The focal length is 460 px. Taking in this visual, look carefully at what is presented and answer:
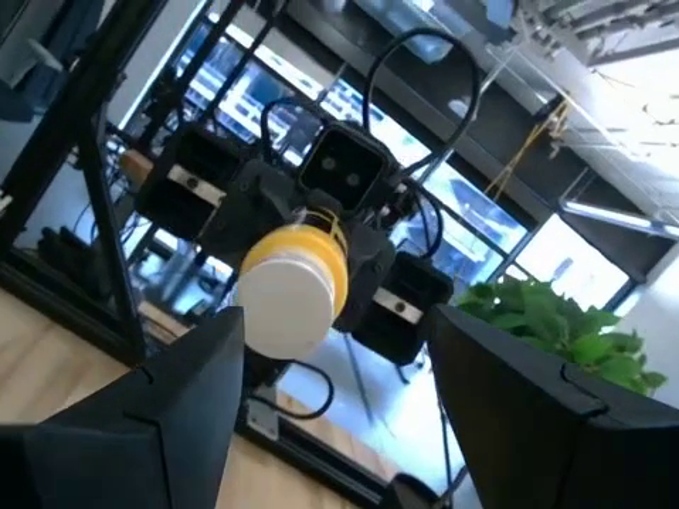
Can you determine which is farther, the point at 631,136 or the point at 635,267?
the point at 635,267

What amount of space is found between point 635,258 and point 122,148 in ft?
15.378

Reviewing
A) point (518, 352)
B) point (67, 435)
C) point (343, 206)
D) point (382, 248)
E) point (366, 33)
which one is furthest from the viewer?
point (366, 33)

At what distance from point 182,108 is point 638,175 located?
163.25 inches

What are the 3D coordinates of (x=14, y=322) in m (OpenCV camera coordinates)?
(-0.376, 0.079, 0.502)

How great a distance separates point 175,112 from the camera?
175.9 cm

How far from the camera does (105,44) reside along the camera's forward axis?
0.487 meters

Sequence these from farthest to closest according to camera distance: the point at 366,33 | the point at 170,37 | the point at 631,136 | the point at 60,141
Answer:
1. the point at 366,33
2. the point at 631,136
3. the point at 170,37
4. the point at 60,141

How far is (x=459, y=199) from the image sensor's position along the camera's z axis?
453.7 centimetres

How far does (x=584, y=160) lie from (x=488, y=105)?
1.046 meters

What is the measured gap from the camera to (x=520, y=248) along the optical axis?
4.597 meters

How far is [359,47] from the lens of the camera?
4358 millimetres

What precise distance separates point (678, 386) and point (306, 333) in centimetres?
497.3

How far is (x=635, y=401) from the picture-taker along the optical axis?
0.223 ft

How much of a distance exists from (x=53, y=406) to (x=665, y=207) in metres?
5.127

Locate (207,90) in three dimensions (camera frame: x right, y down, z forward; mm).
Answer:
(-948, -1179, 3236)

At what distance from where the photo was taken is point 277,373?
0.632 meters

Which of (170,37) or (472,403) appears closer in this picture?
(472,403)

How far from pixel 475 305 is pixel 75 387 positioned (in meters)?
0.485

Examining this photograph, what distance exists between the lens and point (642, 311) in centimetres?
441.5

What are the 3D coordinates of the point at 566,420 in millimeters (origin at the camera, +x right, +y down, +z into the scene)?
(31, 23, 66)

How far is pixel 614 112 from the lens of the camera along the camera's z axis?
386.9 centimetres

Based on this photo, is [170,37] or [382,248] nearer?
[382,248]
